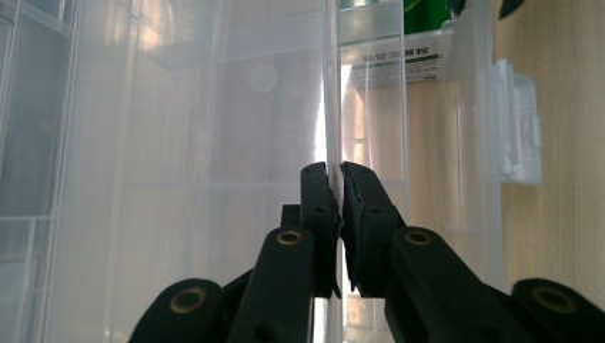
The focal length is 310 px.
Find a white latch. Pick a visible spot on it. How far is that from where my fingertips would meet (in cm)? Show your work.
Where the fingertips would meet: at (329, 191), depth ~ 11.4 cm
White latch: at (524, 133), depth ~ 19.2 cm
Forward = object depth - fingertip depth = 19.2 - 11.4 = 7.8 cm
Right of the fingertips ~ 12.9 cm
Down from the fingertips ~ -3.1 cm
Straight-line distance = sqrt(forward**2 + right**2 + down**2) = sqrt(7.8**2 + 12.9**2 + (-3.1)**2) = 15.4 cm
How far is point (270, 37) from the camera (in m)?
0.204
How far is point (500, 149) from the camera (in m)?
0.161
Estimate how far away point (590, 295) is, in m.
0.215
